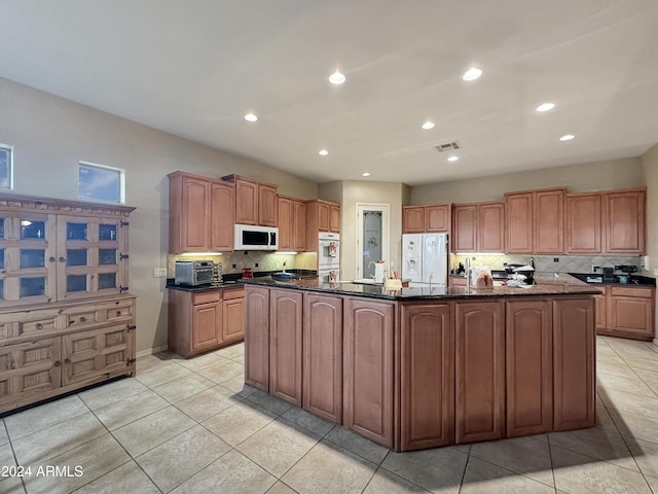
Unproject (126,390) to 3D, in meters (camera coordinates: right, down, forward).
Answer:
(-2.03, 1.44, 2.82)

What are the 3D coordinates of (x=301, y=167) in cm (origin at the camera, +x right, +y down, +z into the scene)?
(-53, -154, 543)

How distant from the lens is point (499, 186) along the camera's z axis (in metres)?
5.82

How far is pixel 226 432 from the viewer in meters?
2.18

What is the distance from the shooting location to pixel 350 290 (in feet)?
7.19

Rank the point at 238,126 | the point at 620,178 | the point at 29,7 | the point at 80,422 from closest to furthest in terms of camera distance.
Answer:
the point at 29,7 < the point at 80,422 < the point at 238,126 < the point at 620,178

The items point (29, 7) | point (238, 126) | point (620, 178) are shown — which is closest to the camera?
point (29, 7)

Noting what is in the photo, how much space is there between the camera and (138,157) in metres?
3.65

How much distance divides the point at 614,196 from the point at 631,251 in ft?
3.08

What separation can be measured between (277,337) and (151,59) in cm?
265

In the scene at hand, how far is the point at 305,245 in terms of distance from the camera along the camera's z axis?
5859 millimetres

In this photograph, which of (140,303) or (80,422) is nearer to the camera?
(80,422)

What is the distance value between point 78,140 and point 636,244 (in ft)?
26.2

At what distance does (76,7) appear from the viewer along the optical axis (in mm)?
1867

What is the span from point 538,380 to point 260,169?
4.93 m

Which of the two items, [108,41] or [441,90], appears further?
[441,90]

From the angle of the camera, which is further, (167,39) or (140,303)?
(140,303)

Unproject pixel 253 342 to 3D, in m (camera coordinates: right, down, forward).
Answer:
(-0.78, 0.98, 2.88)

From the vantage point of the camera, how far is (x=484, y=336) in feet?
6.72

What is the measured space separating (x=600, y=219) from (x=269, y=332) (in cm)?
570

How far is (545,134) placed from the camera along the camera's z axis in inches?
150

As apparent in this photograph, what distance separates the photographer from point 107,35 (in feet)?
6.89

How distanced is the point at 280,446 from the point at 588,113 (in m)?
4.61
